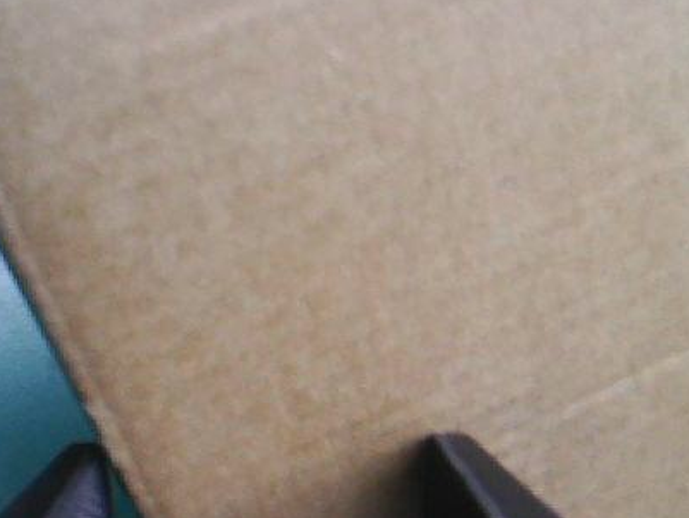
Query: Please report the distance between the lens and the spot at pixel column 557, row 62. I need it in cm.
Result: 10.6 cm
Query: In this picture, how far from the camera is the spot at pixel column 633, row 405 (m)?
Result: 0.132 m
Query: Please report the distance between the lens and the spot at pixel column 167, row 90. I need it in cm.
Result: 8.9 cm
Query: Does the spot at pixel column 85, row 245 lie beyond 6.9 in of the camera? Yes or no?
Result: no
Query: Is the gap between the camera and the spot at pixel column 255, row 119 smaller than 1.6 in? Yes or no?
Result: no
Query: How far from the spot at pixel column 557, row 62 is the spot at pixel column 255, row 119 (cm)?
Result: 3.8 cm
